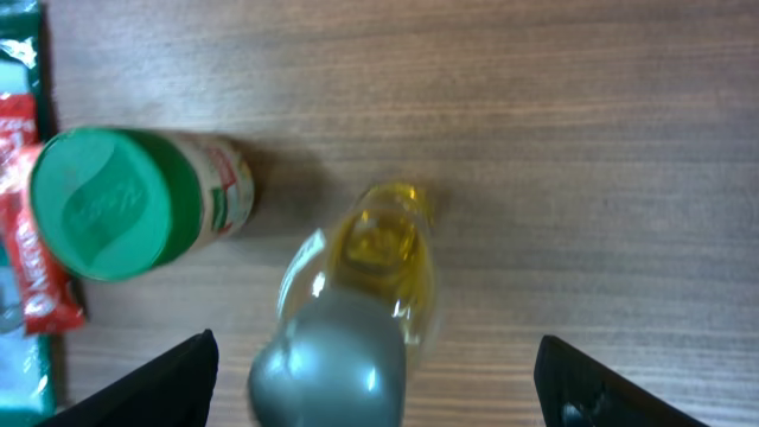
The lateral shift required before the jaws line up with the red-and-white packet is 21.4 centimetres left.
The gripper's remaining advance to be level with the red-and-white packet is 12.8 centimetres.
